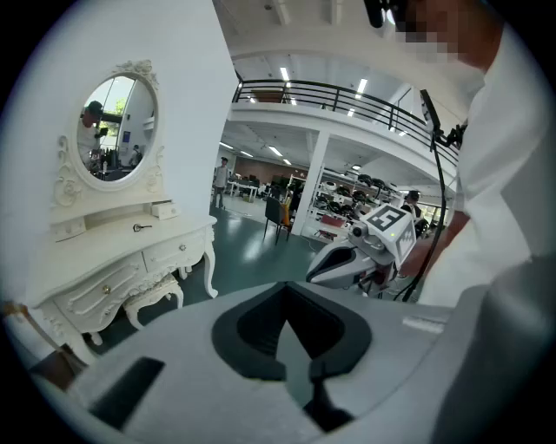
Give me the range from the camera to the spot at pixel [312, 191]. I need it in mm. Roughly 2868 mm
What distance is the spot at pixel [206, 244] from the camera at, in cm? Roughly 81.8 cm
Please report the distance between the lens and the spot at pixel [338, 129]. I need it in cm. Roughly 240.0 cm
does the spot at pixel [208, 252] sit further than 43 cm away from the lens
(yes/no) Yes
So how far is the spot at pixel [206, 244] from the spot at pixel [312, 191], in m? Roughly 2.530 m
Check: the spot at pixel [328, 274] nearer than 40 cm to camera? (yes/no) Yes
